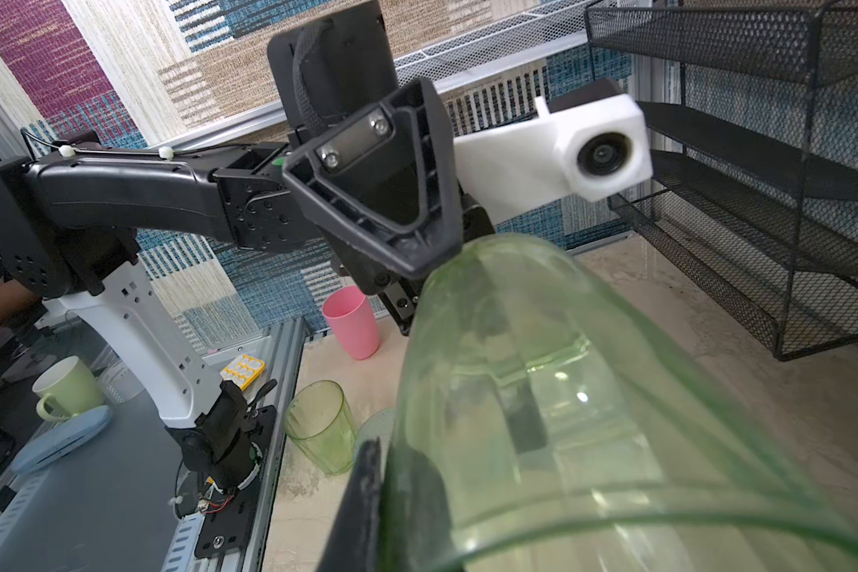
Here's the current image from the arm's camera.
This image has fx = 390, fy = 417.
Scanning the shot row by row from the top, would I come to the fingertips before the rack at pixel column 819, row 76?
No.

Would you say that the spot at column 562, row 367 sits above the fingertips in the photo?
Yes.

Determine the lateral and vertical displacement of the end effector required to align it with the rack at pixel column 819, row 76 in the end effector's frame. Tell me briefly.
Roughly 282 mm right and 68 mm up.

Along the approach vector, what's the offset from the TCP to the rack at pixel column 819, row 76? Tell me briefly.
About 213 mm.

